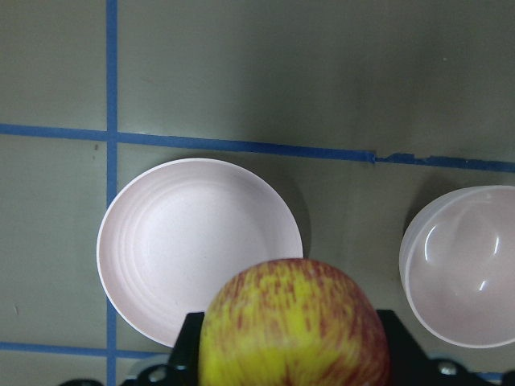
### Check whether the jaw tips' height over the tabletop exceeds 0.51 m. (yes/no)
no

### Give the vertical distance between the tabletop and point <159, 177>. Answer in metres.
0.016

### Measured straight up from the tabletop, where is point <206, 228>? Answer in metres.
0.000

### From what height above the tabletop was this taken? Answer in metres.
0.368

